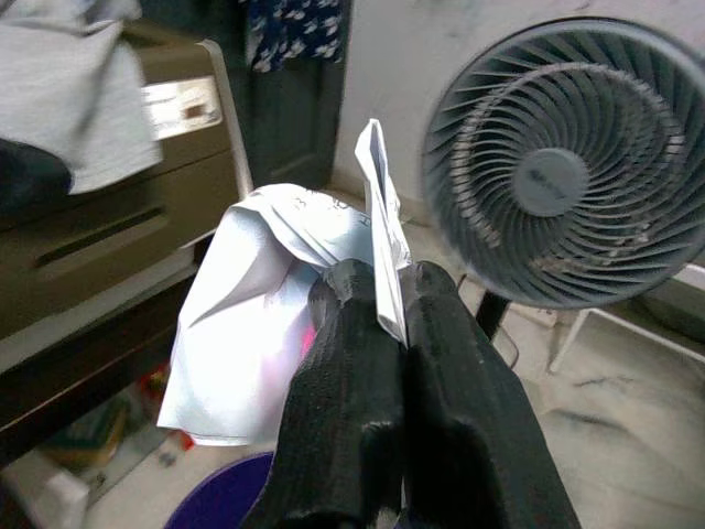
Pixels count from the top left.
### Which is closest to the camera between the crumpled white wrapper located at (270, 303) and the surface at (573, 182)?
the crumpled white wrapper located at (270, 303)

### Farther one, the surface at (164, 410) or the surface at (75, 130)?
the surface at (75, 130)

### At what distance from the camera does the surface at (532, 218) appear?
15.6 in

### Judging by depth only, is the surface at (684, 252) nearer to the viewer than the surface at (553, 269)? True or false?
true

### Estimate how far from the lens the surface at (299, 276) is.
4.8 in

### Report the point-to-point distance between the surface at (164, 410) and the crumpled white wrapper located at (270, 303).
1.5 in

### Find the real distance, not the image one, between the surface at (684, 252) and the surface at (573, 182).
3.9 in

